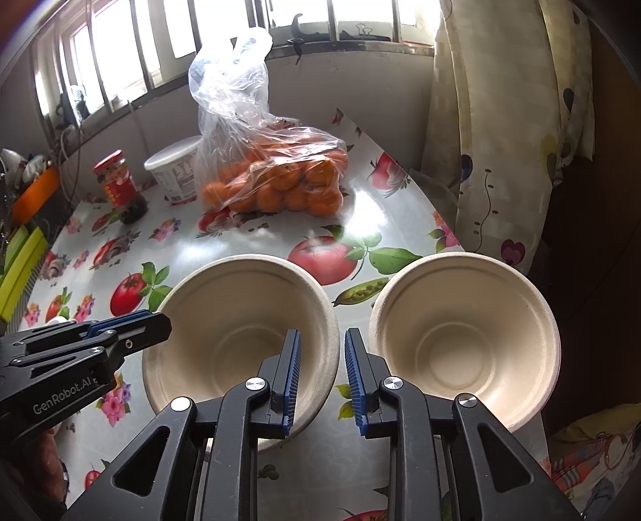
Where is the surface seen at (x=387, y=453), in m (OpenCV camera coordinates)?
(0.044, 0.117, 0.124)

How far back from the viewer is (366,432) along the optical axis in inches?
2.53

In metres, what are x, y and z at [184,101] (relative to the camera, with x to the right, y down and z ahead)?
(-0.297, -0.375, 0.381)

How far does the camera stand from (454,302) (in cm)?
16.8

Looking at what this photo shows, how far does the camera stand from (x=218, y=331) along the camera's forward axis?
0.566ft

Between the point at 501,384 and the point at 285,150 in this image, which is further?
the point at 285,150

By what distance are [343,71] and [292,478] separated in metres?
0.612

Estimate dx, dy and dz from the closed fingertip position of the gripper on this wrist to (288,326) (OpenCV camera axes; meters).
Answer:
(-0.023, 0.001, 0.037)

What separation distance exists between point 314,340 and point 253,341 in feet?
0.192

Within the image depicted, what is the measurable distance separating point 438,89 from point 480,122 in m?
0.208

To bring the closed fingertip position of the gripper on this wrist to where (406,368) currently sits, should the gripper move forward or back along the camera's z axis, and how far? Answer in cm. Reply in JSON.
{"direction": "forward", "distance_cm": 2.3}

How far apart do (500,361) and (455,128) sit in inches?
18.35

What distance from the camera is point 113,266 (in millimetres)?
280

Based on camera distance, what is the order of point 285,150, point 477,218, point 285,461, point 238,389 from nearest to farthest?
point 238,389 < point 285,461 < point 285,150 < point 477,218

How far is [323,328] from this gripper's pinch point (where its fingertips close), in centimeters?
0.8

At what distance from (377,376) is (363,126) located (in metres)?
0.535

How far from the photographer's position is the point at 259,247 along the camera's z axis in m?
0.263

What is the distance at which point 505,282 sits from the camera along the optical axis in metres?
0.143

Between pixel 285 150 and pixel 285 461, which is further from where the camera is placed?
pixel 285 150

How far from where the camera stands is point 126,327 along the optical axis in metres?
0.109

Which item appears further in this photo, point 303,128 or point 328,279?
point 303,128

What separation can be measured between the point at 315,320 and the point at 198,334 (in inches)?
3.60

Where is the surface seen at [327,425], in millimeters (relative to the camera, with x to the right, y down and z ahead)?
(5, 102, 142)

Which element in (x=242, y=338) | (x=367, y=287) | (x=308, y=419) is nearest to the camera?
(x=308, y=419)

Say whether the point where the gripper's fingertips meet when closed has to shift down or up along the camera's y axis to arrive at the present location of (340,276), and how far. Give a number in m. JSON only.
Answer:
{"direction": "up", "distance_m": 0.032}

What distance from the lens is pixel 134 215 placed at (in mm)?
352

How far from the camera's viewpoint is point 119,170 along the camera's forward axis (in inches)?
11.39
